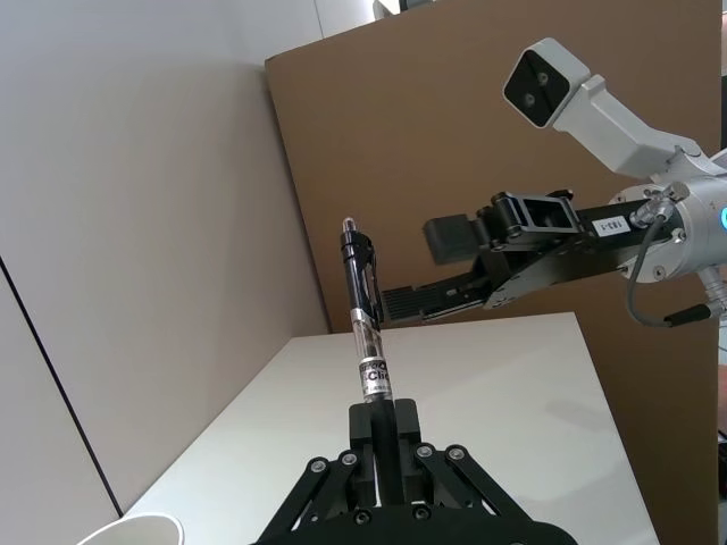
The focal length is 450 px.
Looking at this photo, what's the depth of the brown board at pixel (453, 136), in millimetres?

750 mm

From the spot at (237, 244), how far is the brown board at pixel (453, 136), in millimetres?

402 mm

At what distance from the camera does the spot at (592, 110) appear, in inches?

11.3 in

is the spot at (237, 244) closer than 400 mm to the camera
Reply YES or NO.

NO

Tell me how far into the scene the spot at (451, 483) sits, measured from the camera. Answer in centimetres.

14.4 cm

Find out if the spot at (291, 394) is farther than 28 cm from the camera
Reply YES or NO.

YES

